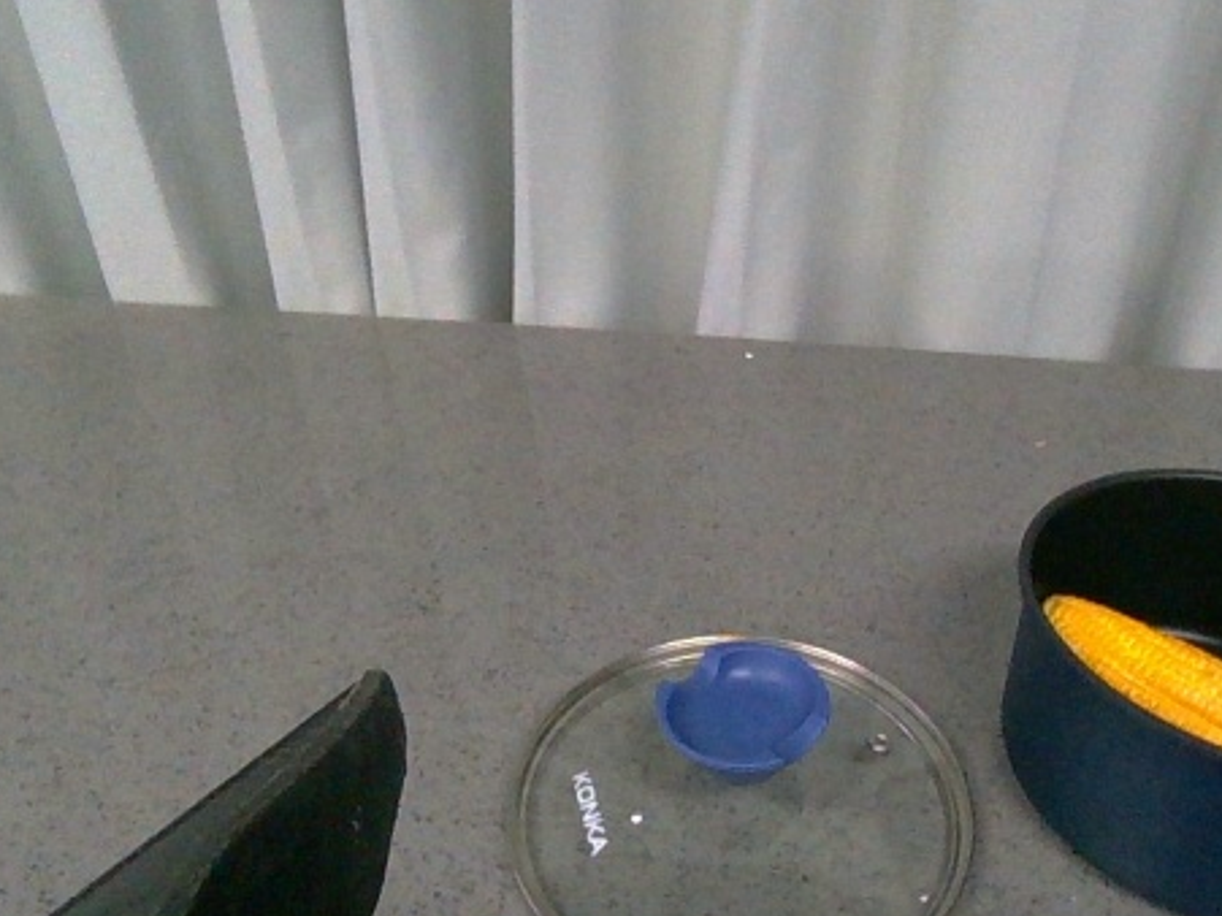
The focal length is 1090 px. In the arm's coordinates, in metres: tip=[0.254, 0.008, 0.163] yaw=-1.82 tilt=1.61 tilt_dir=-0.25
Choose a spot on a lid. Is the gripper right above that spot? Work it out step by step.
Lid: pixel (743, 830)
Going straight down, the gripper lands: below the picture
Offset right in the picture ≈ 0.005 m
Offset up in the picture ≈ 0.208 m
Picture right, in the arm's axes = (cos(yaw), sin(yaw)) = (cos(-1.82), sin(-1.82)) = (-0.247, -0.969)
Picture up, in the arm's axes = (-sin(yaw), cos(yaw)) = (0.969, -0.247)
Move = offset right × picture right + offset up × picture up = 0.005 × (-0.247, -0.969) + 0.208 × (0.969, -0.247) = (0.200, -0.056) m
Goal = tip + move = (0.254, 0.008) + (0.200, -0.056) = (0.454, -0.048) m
Length of the move = √(0.200² + (-0.056)²) = 0.208 m
Lined up (within 0.02 m)? 0.208 ≥ 0.02, so no
